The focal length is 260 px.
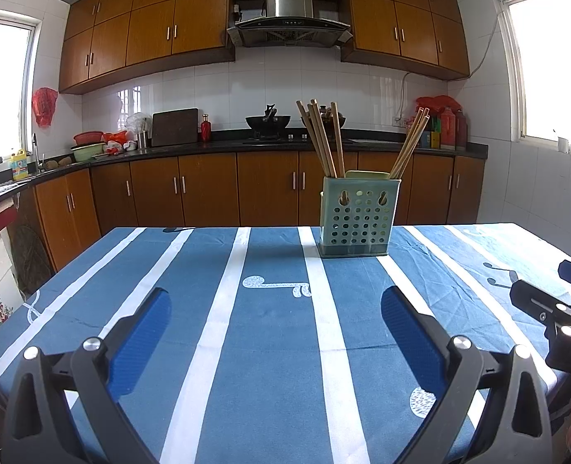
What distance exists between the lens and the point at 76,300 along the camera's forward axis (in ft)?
0.891

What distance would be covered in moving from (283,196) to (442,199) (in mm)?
1150

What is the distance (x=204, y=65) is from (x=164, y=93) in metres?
0.414

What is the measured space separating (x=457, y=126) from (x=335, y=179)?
1938 millimetres

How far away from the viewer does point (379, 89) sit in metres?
1.792

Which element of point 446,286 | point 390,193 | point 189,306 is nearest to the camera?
point 189,306

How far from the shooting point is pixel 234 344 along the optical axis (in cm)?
24.6

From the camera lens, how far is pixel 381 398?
0.178 metres

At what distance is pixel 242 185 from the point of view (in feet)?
4.912

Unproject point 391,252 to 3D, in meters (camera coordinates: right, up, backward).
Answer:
(0.198, -0.040, -0.444)

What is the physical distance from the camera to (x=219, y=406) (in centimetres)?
17.4

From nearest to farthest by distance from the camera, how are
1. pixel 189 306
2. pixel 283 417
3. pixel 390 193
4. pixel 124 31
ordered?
pixel 283 417
pixel 189 306
pixel 390 193
pixel 124 31

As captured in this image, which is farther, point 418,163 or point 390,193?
point 418,163

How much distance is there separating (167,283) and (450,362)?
0.367 meters

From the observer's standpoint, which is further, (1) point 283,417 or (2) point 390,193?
(2) point 390,193

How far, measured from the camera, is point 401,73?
1.733m

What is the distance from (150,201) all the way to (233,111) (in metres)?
0.951

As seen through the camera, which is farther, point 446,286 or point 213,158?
point 213,158

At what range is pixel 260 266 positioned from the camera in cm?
40.3

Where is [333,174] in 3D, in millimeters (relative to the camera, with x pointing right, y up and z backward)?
(72, 86, -370)

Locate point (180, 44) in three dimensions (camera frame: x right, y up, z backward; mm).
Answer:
(-716, 1278, -1286)

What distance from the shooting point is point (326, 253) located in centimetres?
43.1

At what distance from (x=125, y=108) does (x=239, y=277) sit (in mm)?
2239
